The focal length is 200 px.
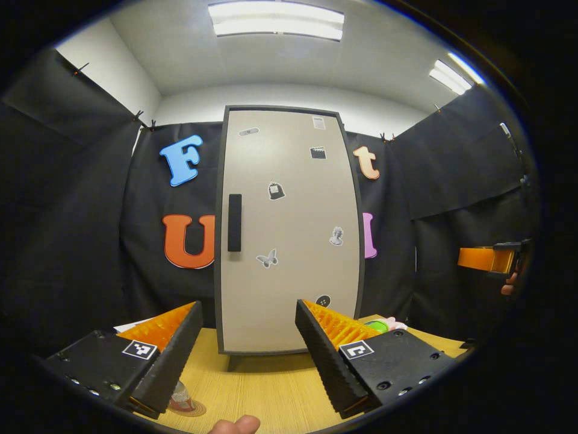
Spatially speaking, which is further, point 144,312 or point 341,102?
point 341,102

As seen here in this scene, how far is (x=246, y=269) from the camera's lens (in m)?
0.43

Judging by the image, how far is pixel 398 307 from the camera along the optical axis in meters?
0.98

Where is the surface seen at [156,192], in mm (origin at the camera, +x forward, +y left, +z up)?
(833, 692, 151)

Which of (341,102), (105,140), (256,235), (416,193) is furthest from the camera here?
(341,102)

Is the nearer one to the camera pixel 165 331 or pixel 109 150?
pixel 165 331

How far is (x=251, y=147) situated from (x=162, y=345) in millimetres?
526

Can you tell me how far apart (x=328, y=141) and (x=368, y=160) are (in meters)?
0.78

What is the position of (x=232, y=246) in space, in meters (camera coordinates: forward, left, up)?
(0.425, 0.128, -0.077)

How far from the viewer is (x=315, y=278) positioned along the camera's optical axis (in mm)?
455

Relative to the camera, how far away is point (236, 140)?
493mm

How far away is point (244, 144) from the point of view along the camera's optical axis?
19.47 inches

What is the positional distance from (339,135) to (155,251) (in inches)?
37.79

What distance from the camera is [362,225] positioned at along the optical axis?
1.647ft

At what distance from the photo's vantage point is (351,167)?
53.7 centimetres

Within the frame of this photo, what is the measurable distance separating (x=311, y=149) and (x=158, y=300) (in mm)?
993

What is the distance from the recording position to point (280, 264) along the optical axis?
447mm

